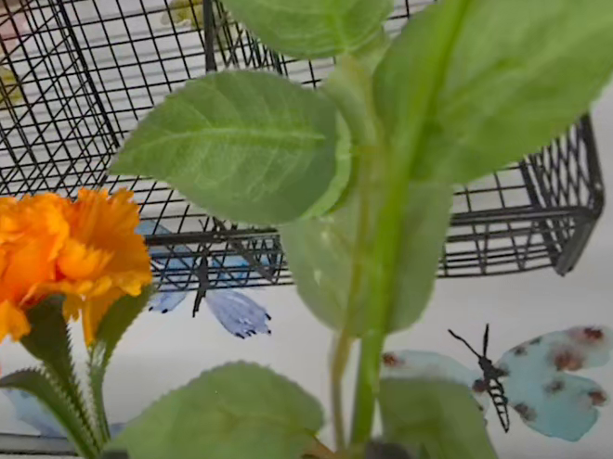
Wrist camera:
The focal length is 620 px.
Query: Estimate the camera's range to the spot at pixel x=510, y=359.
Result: About 451 millimeters.
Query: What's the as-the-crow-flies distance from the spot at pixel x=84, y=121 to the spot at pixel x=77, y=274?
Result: 268 millimeters
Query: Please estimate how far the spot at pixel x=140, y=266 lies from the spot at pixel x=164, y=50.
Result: It comes to 228 millimeters.
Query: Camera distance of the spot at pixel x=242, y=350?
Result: 489 millimeters or so.
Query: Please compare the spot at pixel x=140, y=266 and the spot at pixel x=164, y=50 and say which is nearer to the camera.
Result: It's the spot at pixel x=140, y=266.
